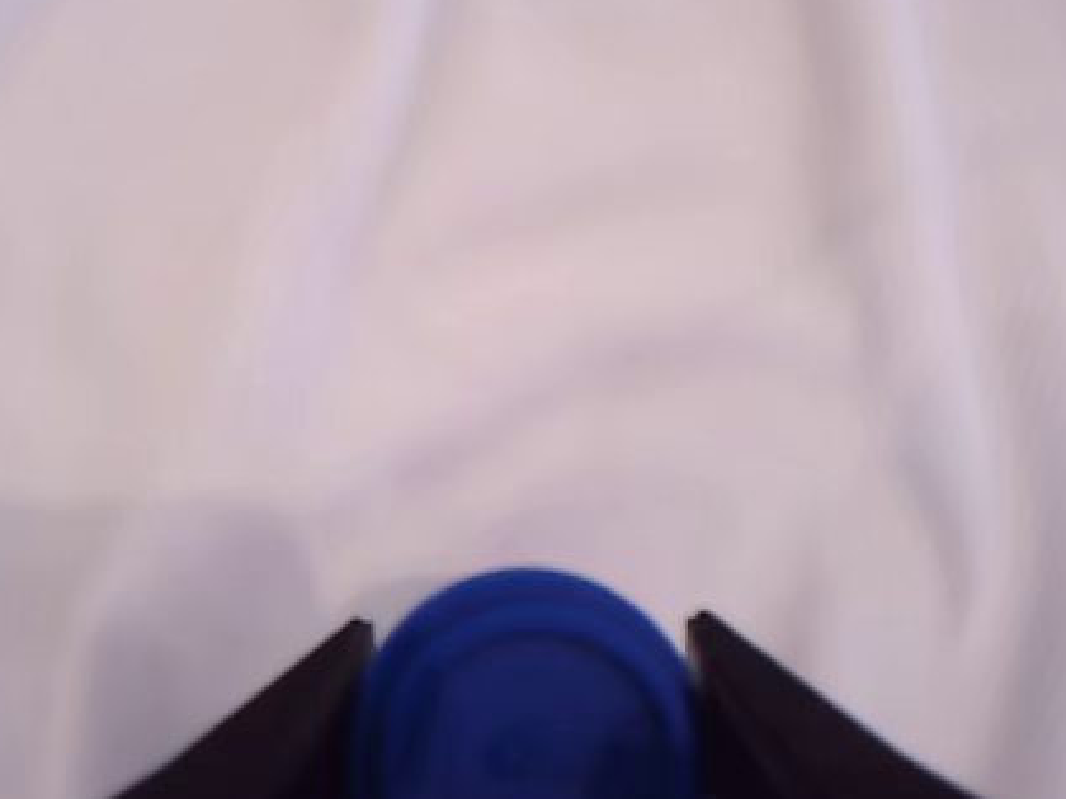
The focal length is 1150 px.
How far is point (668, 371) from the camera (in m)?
0.184
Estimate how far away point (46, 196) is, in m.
0.184
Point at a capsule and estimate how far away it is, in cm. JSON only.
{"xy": [529, 762], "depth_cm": 10.3}
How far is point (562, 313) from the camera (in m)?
0.185
